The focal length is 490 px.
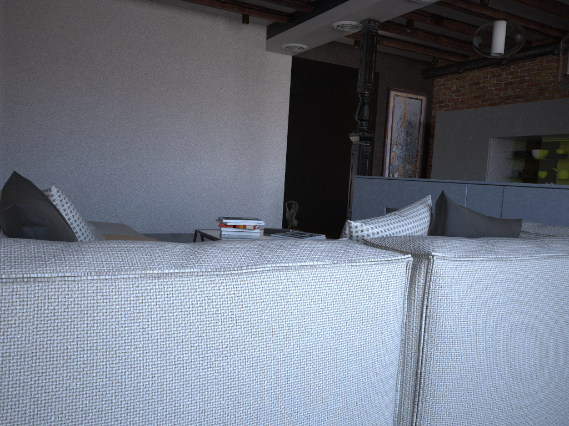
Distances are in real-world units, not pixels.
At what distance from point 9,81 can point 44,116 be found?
46cm

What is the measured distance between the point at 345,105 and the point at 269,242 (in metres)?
7.41

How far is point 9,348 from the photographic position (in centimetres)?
71

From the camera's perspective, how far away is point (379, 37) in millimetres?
6507

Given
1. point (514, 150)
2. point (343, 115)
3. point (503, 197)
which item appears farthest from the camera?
point (343, 115)

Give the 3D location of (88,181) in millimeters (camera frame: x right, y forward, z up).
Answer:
(-2233, 5602, 393)

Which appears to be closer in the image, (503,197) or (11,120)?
(503,197)

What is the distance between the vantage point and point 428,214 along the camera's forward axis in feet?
5.33

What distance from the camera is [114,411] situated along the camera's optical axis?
0.77m

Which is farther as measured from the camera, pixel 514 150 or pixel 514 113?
pixel 514 150

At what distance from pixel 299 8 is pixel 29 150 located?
10.8 ft

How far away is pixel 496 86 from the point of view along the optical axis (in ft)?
22.6

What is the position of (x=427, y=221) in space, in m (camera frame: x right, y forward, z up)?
(0.47, 1.61, -0.02)

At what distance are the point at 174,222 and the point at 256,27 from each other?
2733 millimetres

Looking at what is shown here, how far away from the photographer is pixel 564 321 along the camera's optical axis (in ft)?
4.34

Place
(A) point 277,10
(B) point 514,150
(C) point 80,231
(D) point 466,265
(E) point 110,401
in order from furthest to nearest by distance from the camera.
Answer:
(B) point 514,150, (A) point 277,10, (C) point 80,231, (D) point 466,265, (E) point 110,401

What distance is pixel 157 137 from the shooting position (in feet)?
19.4

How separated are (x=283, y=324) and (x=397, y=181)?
3470 mm

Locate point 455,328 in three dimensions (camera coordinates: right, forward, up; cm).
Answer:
(40, 114, -26)

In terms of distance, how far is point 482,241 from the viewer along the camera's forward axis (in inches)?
53.0

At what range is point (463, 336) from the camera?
1.15 m

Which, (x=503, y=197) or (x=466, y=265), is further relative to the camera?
(x=503, y=197)

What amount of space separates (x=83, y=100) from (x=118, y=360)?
5.34 metres
